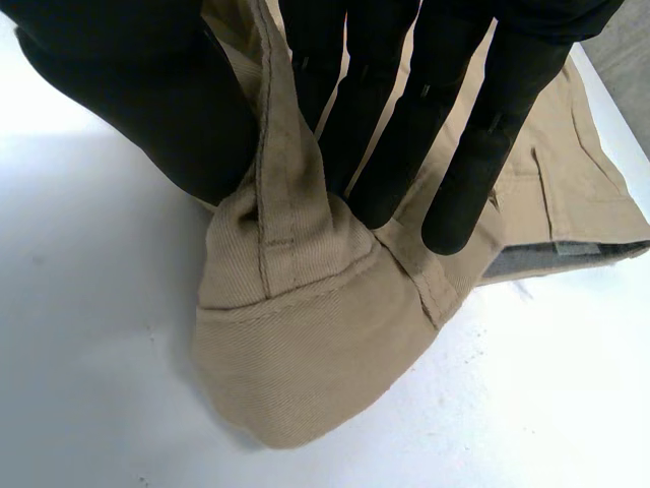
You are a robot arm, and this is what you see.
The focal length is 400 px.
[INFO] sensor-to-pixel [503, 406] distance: 0.18 metres.
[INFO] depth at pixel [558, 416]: 0.20 metres.
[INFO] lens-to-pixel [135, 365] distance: 0.11 metres.
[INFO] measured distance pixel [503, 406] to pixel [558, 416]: 0.04 metres.
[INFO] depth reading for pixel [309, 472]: 0.13 metres.
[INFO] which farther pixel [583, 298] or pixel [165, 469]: Pixel [583, 298].
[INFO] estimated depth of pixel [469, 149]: 0.12 metres.
